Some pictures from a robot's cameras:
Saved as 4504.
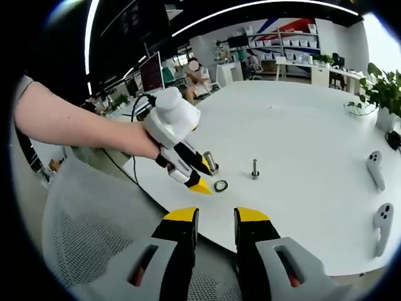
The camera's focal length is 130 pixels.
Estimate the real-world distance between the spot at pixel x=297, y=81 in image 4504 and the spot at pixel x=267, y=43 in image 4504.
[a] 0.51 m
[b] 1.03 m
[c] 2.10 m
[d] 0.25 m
c
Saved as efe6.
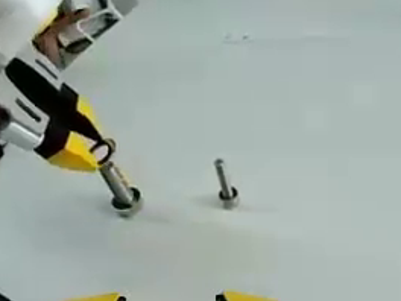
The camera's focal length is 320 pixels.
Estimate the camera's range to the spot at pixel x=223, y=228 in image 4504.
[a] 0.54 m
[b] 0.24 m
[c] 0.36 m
b
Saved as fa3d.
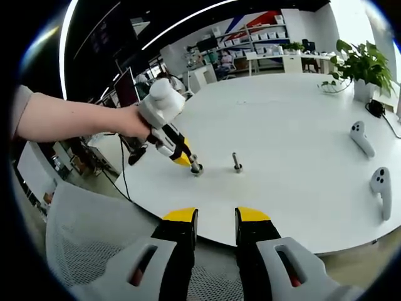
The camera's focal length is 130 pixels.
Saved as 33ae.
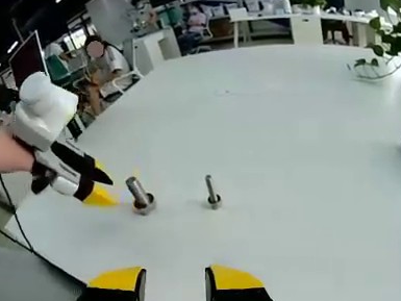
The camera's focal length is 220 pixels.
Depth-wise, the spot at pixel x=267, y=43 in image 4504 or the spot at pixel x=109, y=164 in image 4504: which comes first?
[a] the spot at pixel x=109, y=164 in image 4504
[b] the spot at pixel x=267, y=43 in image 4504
a
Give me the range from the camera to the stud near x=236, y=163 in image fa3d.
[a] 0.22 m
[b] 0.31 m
b
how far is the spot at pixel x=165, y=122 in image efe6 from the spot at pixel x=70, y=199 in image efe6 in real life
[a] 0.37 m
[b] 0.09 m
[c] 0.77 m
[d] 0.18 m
d
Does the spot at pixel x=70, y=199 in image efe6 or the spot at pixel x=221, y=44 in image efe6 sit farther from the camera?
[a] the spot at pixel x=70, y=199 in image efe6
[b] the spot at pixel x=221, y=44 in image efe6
b
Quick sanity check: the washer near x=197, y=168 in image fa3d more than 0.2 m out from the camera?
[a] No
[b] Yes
b
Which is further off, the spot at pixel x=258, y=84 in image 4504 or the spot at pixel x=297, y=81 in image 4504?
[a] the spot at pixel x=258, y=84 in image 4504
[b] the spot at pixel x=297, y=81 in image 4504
b
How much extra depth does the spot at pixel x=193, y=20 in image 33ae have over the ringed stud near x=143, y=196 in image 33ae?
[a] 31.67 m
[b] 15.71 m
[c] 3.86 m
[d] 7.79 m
c
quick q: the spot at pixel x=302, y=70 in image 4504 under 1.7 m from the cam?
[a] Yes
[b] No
b
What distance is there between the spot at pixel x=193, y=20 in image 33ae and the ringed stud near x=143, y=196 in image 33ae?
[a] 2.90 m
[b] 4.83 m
b
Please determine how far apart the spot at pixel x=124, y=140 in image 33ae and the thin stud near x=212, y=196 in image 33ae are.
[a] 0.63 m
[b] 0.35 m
b
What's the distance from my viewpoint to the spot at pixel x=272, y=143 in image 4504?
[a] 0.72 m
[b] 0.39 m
b
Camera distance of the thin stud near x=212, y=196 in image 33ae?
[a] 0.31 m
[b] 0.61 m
a
